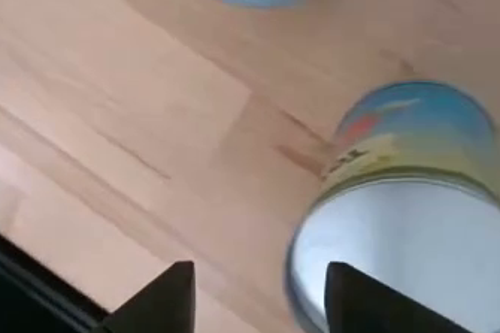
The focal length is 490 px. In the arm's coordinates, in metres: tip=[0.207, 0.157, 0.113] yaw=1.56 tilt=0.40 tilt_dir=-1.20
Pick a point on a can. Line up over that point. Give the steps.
Can: at (409, 218)
Where the gripper would land: (296, 223)
Offset right in the picture ≈ 0.028 m
Offset up in the picture ≈ 0.007 m
Picture right, in the arm's axes = (cos(yaw), sin(yaw)) = (cos(1.56), sin(1.56)) = (0.011, 1.000)
Picture up, in the arm's axes = (-sin(yaw), cos(yaw)) = (-1.000, 0.011)
Move = offset right · picture right + offset up · picture up = 0.028 · (0.011, 1.000) + 0.007 · (-1.000, 0.011) = (-0.007, 0.028) m
Target = tip + move = (0.207, 0.157) + (-0.007, 0.028) = (0.200, 0.185) m
Distance to move = √((-0.007)² + 0.028²) = 0.029 m
Lined up to begin with (within 0.02 m)? 0.029 ≥ 0.02, so no
